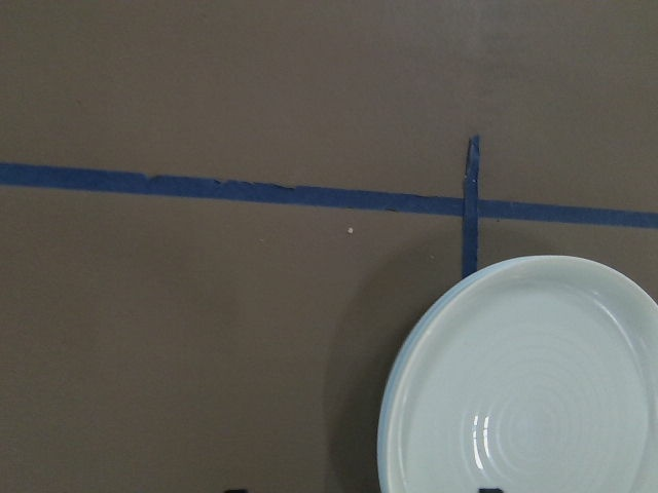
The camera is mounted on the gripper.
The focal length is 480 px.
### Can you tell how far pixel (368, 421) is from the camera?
24.9 cm

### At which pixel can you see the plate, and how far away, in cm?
(525, 380), 26.6 cm

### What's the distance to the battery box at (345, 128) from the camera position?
I don't see any battery box in this image.

